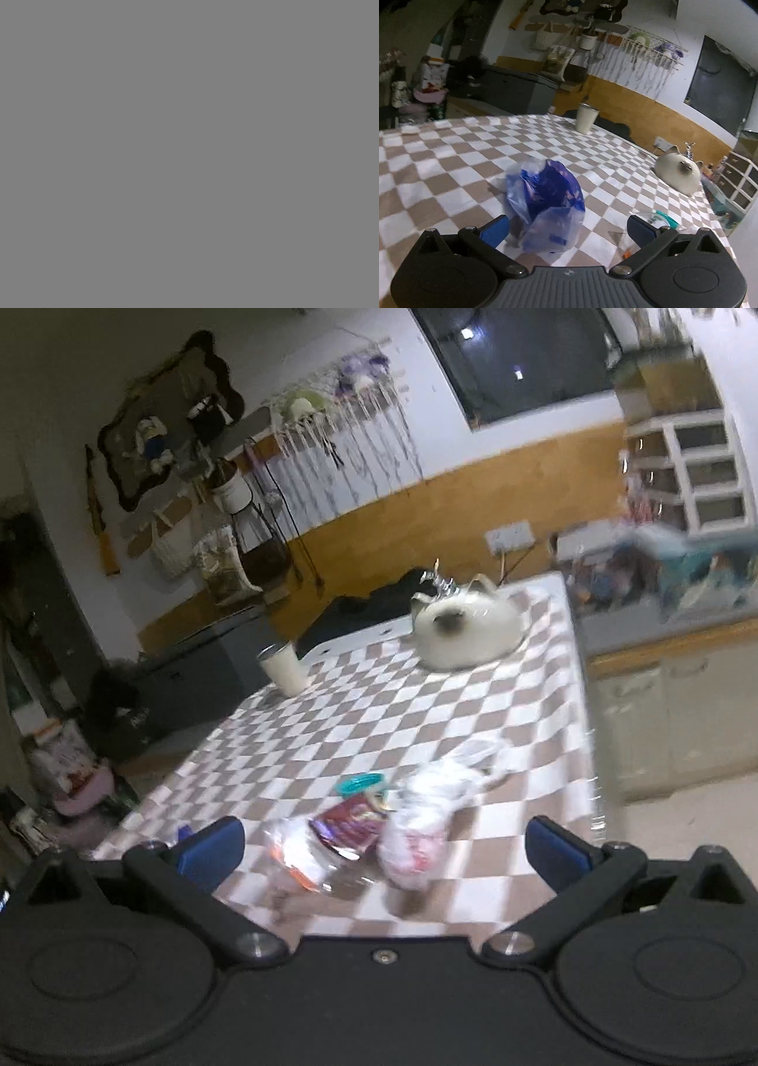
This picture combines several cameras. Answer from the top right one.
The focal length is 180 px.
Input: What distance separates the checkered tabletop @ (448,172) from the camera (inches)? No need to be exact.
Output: 8 in
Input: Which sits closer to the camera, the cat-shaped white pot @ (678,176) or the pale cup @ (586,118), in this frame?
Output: the cat-shaped white pot
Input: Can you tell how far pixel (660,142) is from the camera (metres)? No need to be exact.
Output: 1.37 m
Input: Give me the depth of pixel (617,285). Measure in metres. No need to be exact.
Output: 0.05 m
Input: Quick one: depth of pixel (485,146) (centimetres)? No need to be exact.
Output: 31 cm
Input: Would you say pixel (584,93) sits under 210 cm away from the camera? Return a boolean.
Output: true
